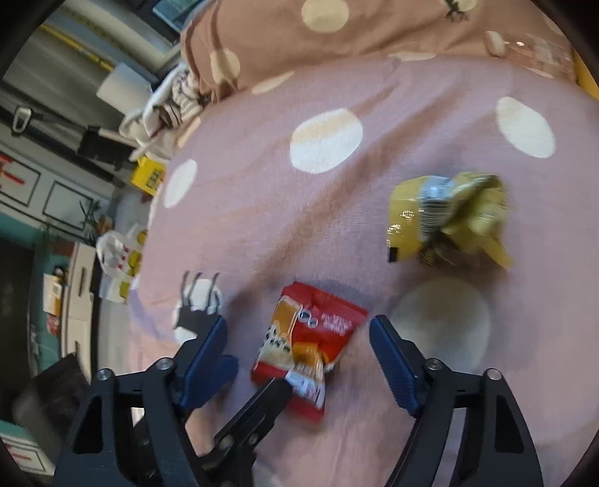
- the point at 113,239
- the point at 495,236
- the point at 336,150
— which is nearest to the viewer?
the point at 495,236

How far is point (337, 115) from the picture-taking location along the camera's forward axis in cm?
17.8

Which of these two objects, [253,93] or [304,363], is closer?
[304,363]

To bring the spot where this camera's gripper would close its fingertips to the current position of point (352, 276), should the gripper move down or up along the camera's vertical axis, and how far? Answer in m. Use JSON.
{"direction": "up", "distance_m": 0.024}

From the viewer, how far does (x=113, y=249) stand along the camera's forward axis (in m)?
0.538

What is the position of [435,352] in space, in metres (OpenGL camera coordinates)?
(0.078, -0.055, -0.107)

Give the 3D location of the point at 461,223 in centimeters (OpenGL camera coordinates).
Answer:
(7.2, 1.4, -8.3)

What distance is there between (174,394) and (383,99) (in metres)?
0.244

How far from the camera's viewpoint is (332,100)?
187 mm

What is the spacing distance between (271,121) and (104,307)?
1833 mm

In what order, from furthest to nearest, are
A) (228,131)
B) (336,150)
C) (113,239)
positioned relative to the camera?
(113,239) → (228,131) → (336,150)

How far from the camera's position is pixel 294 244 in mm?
162

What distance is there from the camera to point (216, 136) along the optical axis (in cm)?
26.1

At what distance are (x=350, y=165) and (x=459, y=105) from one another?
118 millimetres

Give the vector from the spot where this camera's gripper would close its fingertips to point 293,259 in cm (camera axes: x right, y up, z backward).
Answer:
(-0.4, 3.4, -3.0)

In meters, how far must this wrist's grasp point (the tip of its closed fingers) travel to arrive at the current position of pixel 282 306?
0.017

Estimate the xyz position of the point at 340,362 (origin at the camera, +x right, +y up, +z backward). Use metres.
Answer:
(0.026, -0.065, -0.129)

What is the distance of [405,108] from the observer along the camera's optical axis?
0.149 metres

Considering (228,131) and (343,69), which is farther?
(228,131)

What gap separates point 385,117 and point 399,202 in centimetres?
10.7

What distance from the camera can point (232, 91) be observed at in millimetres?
314

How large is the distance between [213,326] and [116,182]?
2.321 meters

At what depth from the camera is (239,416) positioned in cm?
8.8

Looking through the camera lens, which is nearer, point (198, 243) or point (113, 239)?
point (198, 243)

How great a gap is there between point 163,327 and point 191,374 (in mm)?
170

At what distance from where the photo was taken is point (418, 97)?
0.146 meters

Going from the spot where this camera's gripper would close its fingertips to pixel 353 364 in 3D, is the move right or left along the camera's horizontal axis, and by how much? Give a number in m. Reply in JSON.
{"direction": "right", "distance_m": 0.032}
